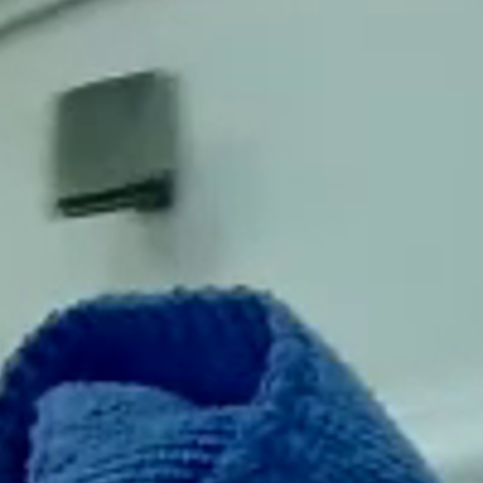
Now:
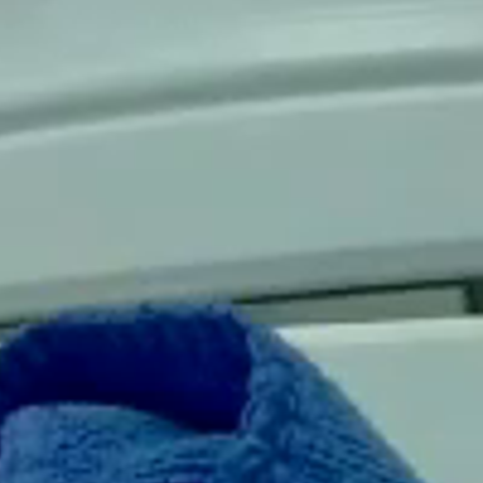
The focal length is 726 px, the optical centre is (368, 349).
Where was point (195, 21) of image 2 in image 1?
[400, 398]
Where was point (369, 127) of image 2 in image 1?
out of view
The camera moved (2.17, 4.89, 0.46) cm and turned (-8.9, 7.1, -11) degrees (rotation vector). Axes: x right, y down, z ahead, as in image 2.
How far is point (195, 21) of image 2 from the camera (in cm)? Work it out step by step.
Same point in image 1: (400, 398)
Lens distortion: too large to triangulate
Estimated depth ≈ 12.6 cm
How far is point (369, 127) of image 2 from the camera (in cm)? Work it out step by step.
Same point in image 1: out of view, so can't triangulate
Estimated depth ≈ 11.8 cm
